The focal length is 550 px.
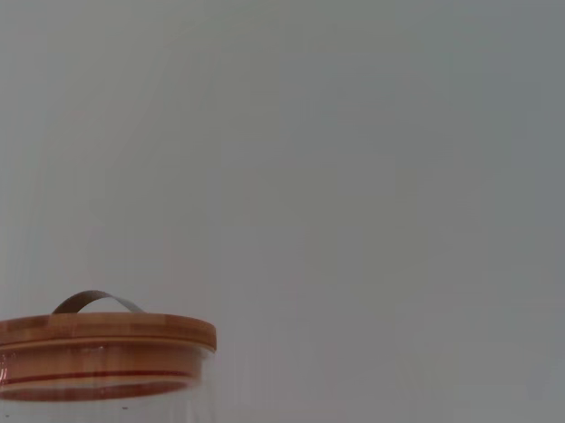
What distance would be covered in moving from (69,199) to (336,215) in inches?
8.98

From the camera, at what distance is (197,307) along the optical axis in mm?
447

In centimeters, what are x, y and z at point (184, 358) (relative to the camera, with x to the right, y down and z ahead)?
(-5.9, 8.8, 33.1)

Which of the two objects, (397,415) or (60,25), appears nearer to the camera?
(397,415)

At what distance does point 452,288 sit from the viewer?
427mm

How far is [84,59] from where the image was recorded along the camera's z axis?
48.8 cm

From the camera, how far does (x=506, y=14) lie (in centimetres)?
45.5

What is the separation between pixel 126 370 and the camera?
303mm

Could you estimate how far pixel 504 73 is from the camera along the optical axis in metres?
0.448

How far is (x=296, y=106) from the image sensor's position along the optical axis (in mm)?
463

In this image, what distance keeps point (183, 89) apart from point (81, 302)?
20.4 cm

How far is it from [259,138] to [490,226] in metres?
0.198

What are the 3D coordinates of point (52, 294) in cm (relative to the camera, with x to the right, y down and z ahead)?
(-19.3, 7.0, 46.4)

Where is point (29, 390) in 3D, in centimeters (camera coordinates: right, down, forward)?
(-13.8, 9.8, 30.3)

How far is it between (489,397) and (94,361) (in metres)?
0.285

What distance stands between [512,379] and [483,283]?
73mm

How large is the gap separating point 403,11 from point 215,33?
0.161 metres

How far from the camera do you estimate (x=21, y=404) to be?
32.2 centimetres

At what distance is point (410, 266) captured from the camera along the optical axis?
433mm
